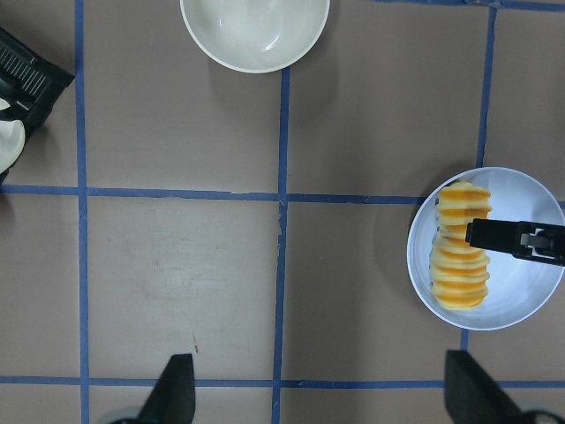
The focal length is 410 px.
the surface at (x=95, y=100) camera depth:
476 millimeters
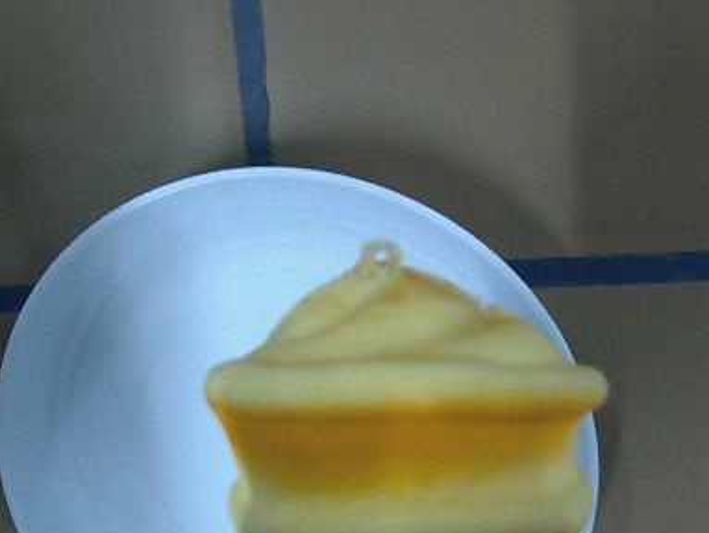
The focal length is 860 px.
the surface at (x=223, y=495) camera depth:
314 millimeters
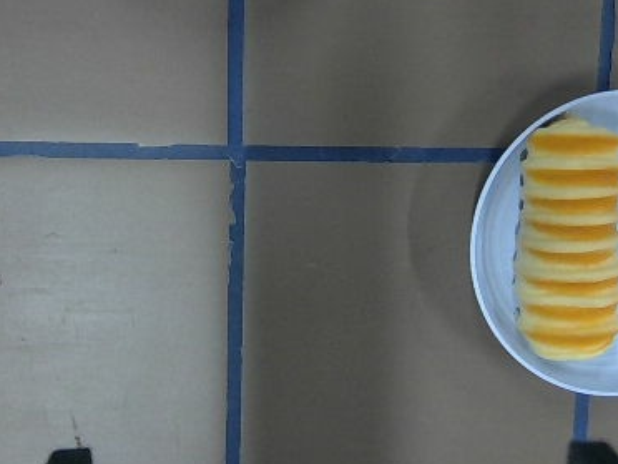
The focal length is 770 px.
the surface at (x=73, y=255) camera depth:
490 millimeters
